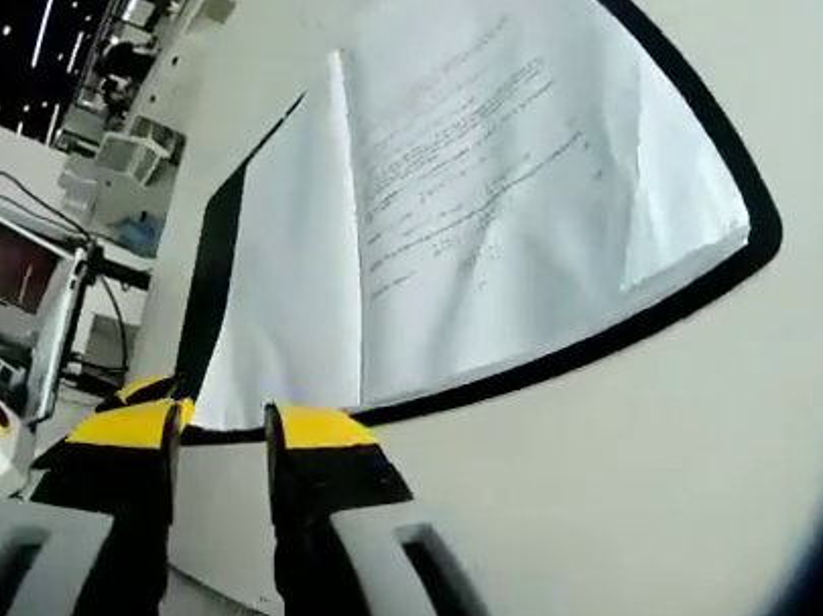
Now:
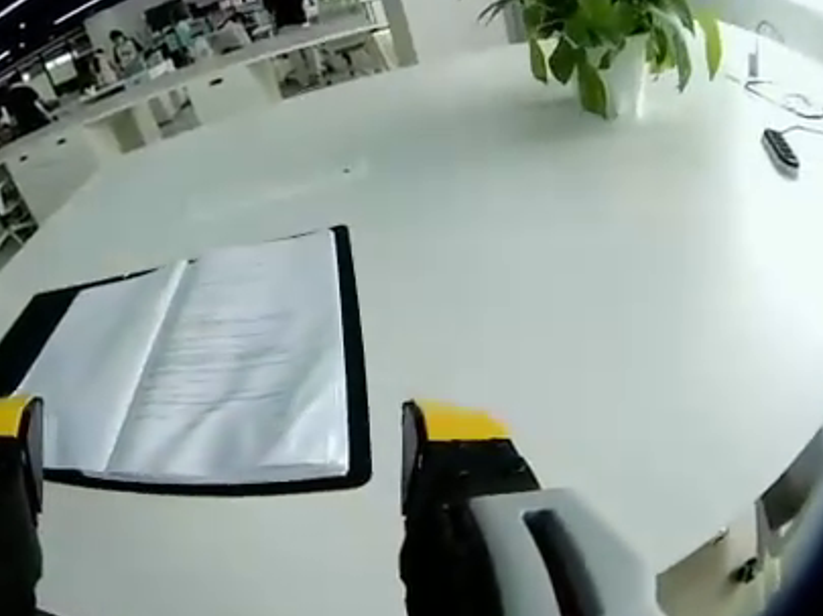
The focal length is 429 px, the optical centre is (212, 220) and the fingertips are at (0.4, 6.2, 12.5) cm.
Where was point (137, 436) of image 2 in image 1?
[387, 324]
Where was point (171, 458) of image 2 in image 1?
[458, 339]
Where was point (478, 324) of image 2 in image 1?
out of view
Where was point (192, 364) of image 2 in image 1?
[418, 167]
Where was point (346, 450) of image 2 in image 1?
[735, 191]
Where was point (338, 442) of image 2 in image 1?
[719, 180]
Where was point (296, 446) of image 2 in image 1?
[665, 222]
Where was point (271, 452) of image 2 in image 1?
[629, 253]
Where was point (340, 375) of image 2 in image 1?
[644, 59]
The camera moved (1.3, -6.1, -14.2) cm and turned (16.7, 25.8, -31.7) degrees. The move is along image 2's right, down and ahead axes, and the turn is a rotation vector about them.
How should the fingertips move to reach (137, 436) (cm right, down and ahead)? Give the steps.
Same point in image 1: (387, 324)
Lens distortion: too large to triangulate
Estimated depth ≈ 31.4 cm
Right of the camera ≈ -6.1 cm
Down from the camera ≈ 17.5 cm
From the fingertips = (right, down, depth) - fingertips = (-6.1, 17.5, 31.4) - (0.4, 6.2, 12.5) = (-6.5, 11.3, 18.9) cm
Would the fingertips close on that exact spot? no
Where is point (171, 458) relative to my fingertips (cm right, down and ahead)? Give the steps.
Same point in image 1: (458, 339)
Lens distortion: too large to triangulate
Estimated depth ≈ 28.3 cm
Right of the camera ≈ -3.0 cm
Down from the camera ≈ 17.6 cm
From the fingertips = (right, down, depth) - fingertips = (-3.0, 17.6, 28.3) - (0.4, 6.2, 12.5) = (-3.4, 11.4, 15.8) cm
Would the fingertips close on that exact spot? no
